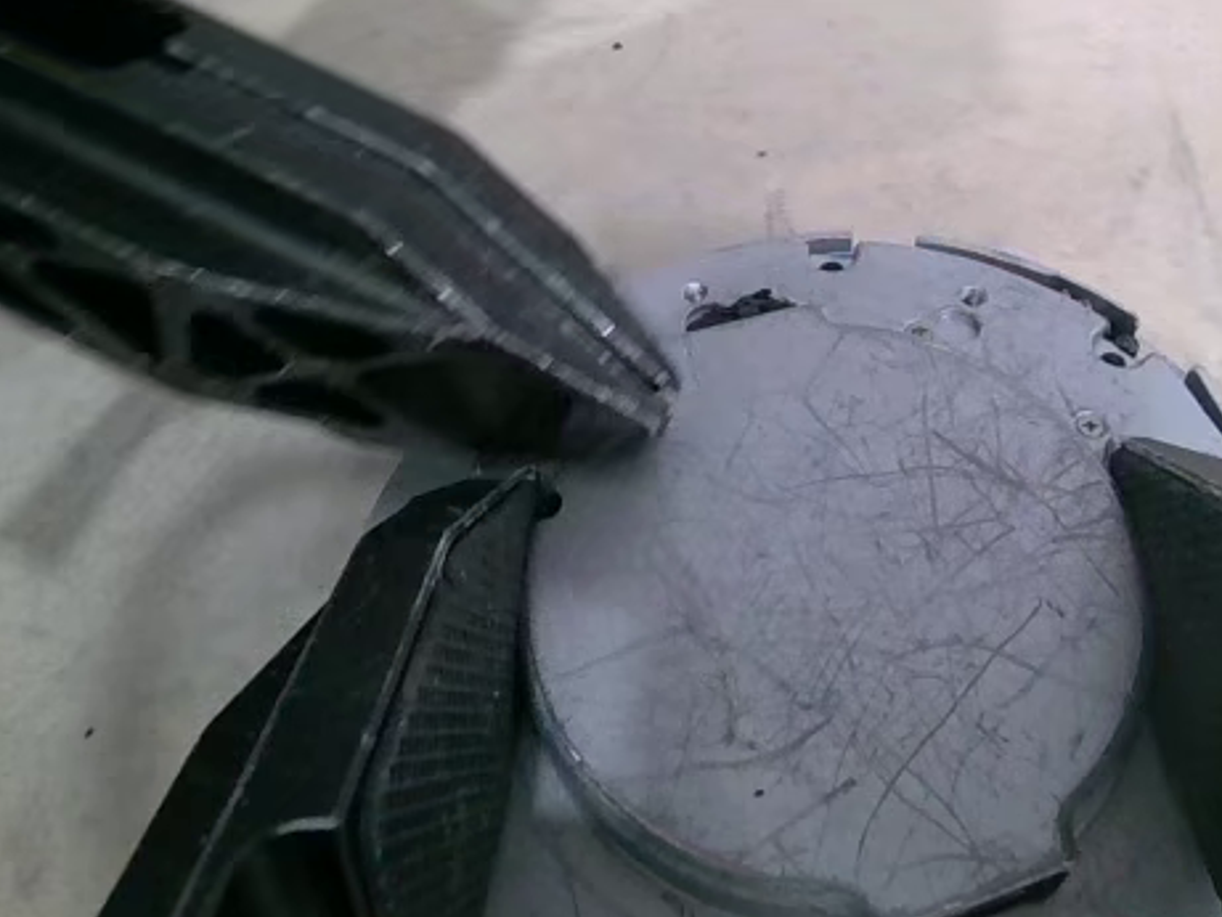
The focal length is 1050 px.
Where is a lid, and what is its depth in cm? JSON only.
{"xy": [849, 608], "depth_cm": 9.2}
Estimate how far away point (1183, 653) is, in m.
0.086
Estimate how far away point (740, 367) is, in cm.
10.7
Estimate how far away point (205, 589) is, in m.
0.125
